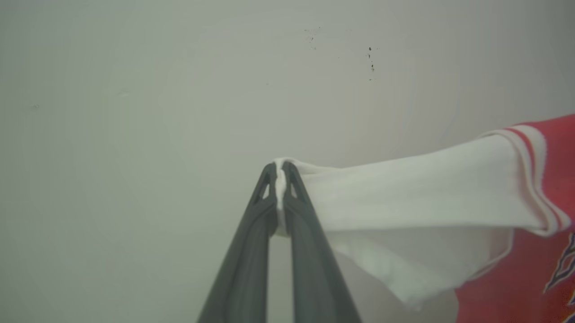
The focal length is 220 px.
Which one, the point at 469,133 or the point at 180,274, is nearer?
the point at 469,133

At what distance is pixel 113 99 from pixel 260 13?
27.9cm

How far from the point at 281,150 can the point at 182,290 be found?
340mm

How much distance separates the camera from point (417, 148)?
1.174 feet

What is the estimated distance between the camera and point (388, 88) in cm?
34.5

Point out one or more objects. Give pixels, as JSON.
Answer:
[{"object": "garment", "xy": [426, 188]}]

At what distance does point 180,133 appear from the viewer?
383 millimetres

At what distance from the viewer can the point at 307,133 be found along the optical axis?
0.354 m

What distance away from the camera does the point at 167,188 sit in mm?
389

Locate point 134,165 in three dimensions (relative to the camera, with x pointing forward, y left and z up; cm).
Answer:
(37.4, 26.2, -1.9)

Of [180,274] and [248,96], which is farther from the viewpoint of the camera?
[180,274]

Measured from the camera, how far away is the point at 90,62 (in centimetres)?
34.6

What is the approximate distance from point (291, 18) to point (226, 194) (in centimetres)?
30.9

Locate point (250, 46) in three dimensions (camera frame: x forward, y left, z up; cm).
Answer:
(34.2, 5.6, 16.9)

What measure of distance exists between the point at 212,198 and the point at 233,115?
0.155 metres

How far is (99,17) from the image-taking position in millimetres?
339

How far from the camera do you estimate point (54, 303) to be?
14.32 inches
